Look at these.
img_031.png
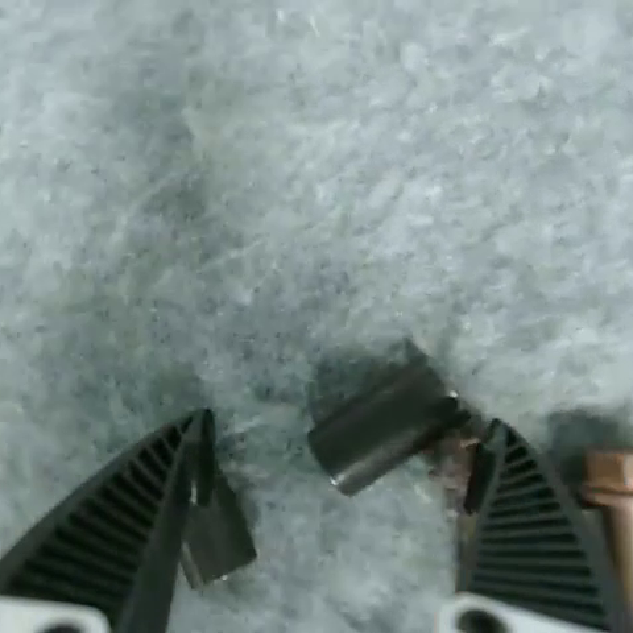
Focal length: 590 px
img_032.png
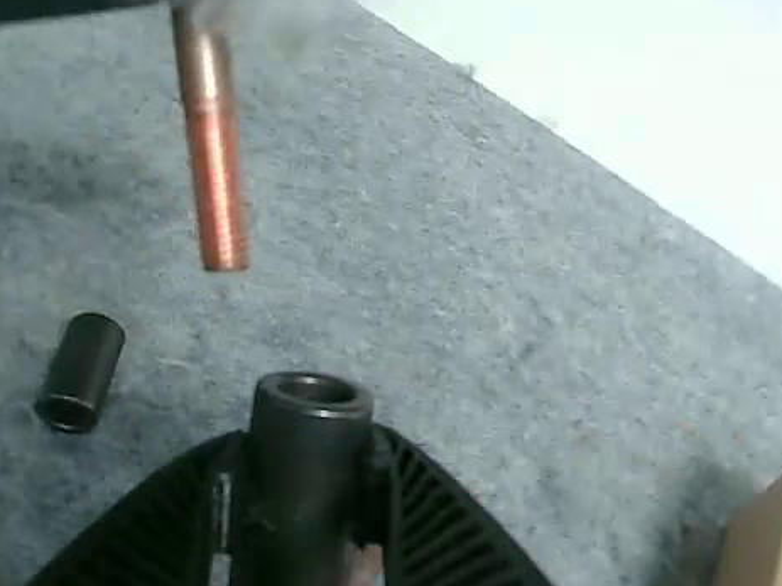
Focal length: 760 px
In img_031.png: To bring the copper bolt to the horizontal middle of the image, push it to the left.
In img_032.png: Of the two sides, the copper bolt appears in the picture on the left.
